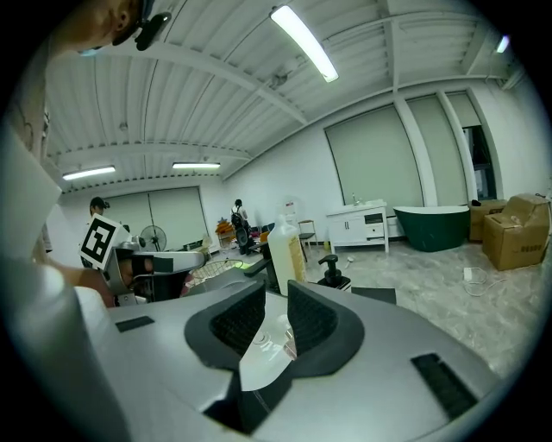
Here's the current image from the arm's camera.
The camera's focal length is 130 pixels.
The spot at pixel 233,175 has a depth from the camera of 15 ft.
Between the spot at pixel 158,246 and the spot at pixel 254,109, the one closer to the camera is the spot at pixel 254,109.
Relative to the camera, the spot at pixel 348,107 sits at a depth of 7 ft.
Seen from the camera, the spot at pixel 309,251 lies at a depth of 9 ft.
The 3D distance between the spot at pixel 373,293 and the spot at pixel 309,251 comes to 8 ft.
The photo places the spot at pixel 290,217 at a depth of 10 ft.
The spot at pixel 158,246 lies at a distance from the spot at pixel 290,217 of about 13 ft.
